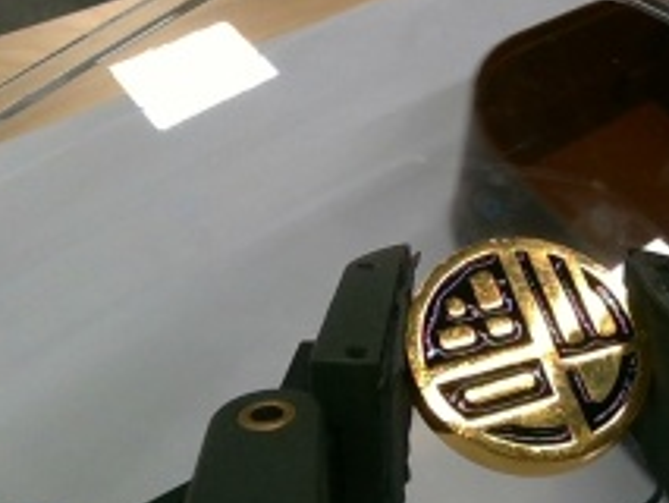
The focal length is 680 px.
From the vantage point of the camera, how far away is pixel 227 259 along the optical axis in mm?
258

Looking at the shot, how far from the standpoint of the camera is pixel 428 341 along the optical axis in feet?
0.300

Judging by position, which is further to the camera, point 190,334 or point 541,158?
point 541,158

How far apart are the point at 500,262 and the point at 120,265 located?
0.188 m

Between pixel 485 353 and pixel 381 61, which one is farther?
pixel 381 61

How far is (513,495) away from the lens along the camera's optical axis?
203 mm

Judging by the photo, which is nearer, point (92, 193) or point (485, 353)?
point (485, 353)

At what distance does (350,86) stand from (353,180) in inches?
2.10

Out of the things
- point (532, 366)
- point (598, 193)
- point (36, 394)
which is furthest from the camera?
point (598, 193)

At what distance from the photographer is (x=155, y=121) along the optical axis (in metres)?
0.297

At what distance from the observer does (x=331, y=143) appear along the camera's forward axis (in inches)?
11.34

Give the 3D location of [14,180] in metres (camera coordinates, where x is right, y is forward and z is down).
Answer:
(-0.118, 0.281, -0.026)

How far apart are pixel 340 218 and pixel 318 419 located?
0.650 ft

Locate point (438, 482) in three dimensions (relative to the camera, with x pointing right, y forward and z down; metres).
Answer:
(0.032, 0.208, 0.072)

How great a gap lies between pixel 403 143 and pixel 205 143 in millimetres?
80

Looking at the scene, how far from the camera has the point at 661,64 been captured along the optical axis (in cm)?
27.9

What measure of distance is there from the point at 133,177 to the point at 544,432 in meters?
0.229

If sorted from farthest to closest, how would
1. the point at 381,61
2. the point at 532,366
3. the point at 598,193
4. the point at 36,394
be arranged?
1. the point at 381,61
2. the point at 598,193
3. the point at 36,394
4. the point at 532,366

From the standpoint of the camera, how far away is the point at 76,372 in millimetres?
236

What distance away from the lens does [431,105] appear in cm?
29.8

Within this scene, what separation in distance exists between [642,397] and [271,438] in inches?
1.85

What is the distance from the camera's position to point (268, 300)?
9.74 inches

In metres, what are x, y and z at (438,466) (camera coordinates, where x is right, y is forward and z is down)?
(0.033, 0.210, 0.068)
